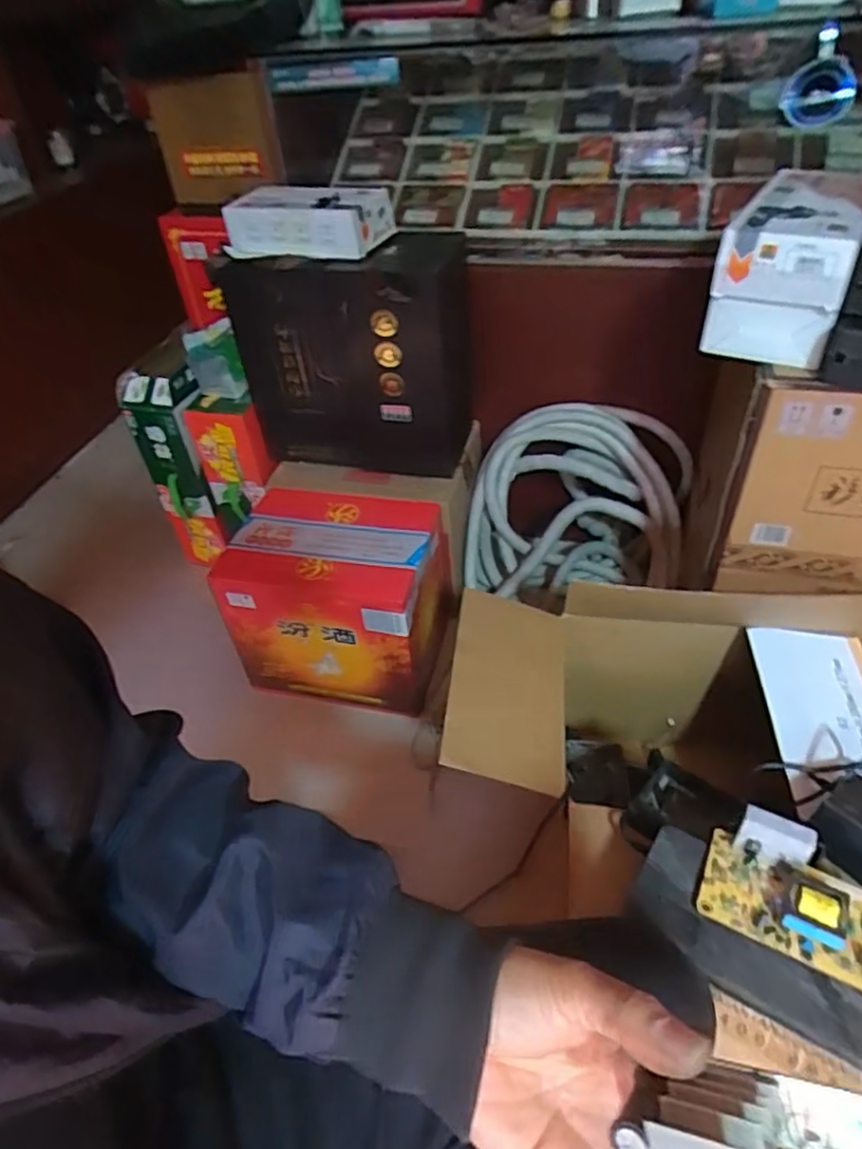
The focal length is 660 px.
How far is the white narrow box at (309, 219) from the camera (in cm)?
100.6
